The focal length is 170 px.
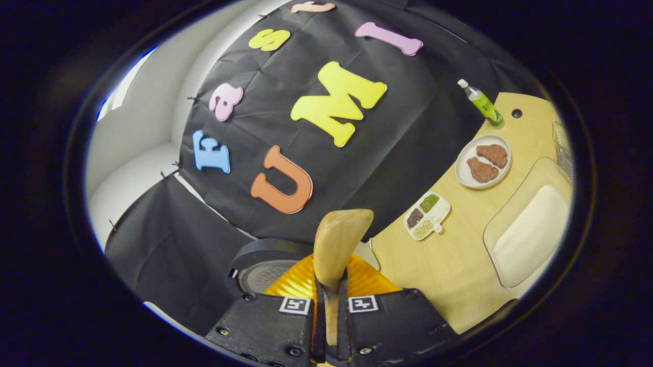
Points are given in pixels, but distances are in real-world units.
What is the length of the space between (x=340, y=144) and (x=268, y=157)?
0.339 metres

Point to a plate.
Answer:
(482, 162)

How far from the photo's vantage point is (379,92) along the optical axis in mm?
508

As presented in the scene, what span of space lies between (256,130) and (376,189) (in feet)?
2.062

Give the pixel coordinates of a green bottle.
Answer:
(480,103)

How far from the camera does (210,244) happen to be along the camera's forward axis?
0.636m

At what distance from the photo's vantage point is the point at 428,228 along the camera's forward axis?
40.7cm

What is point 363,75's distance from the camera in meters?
0.490

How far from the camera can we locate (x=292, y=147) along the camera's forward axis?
2.214ft

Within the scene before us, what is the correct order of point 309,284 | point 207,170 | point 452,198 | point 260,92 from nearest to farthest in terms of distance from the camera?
point 309,284 < point 452,198 < point 260,92 < point 207,170

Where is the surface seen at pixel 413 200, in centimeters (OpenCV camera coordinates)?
(37.5, 6.4, 63.0)

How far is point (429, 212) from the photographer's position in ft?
1.467

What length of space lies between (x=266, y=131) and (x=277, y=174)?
0.236 m

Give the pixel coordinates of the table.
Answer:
(459, 255)

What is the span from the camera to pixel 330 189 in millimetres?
699

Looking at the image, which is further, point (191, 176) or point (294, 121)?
point (191, 176)

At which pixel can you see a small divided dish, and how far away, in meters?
[426, 215], 0.451 meters

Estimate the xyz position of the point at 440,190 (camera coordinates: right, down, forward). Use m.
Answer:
(0.398, 0.015, 0.475)

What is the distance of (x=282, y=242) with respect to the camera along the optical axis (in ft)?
0.752

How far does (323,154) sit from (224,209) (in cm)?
70.3

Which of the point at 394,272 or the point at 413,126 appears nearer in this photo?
the point at 394,272
